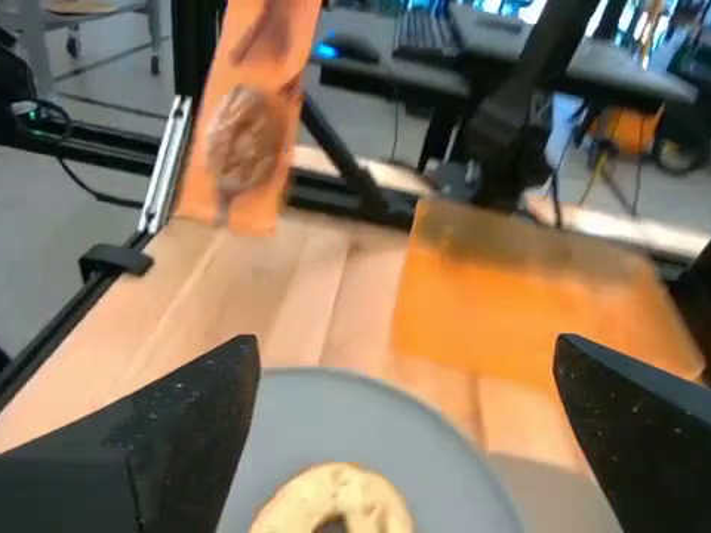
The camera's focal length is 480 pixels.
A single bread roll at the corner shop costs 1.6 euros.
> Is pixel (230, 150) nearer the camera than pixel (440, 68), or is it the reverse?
pixel (230, 150)
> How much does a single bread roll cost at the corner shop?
1.6 euros
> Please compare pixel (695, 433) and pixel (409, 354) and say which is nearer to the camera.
pixel (695, 433)
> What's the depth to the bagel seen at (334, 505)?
about 11 in
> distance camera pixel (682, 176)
about 132 in
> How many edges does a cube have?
Twelve edges
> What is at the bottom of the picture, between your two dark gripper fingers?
It is a ring-shaped piece of bread that looks like a bagel on a plate.
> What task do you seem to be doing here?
I seem to be handling food, probably picking up or placing a bagel on a plate.
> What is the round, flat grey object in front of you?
A plate
